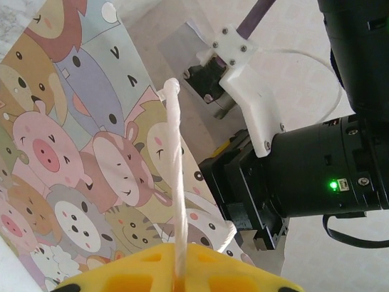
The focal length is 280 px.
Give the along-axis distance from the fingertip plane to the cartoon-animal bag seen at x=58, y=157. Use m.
about 0.107 m
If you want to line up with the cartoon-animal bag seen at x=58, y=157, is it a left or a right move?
left
